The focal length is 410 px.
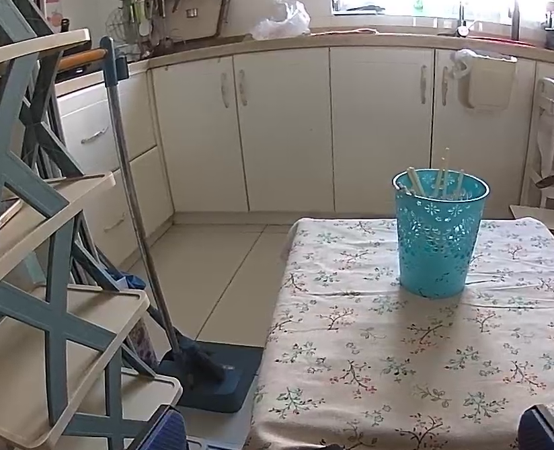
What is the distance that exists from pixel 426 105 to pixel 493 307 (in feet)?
3.48

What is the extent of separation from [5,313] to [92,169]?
118.3 cm

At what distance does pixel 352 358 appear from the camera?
0.47 m

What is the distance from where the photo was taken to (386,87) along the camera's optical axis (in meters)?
1.42

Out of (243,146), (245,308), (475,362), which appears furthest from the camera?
(243,146)

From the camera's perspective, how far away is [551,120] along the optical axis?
110.7 cm

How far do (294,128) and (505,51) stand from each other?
0.84m

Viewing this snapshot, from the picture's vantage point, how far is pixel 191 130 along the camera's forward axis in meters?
1.71

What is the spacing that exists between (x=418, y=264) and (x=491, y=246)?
8.79 inches

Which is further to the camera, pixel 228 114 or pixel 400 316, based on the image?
pixel 228 114

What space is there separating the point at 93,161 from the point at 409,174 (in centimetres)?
116.1

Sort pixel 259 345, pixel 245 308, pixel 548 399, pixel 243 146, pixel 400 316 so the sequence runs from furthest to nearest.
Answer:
pixel 243 146 > pixel 245 308 > pixel 259 345 > pixel 400 316 > pixel 548 399

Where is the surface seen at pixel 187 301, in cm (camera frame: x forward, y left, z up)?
(140.0, 31.3, -25.6)

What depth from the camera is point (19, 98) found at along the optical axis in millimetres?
297

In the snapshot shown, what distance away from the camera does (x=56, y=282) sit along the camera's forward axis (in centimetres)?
35.5

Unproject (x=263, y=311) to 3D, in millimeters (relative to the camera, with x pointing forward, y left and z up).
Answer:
(1305, 47, -272)

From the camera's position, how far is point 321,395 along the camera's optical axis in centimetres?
42.0

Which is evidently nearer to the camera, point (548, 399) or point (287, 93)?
point (548, 399)

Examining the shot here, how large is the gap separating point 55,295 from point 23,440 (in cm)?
15.1

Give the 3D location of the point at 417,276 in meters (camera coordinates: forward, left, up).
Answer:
(0.562, -0.200, -0.071)

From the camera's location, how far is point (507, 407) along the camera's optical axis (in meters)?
0.36

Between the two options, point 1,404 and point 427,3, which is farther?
point 427,3

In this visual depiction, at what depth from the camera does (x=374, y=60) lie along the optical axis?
138.7cm
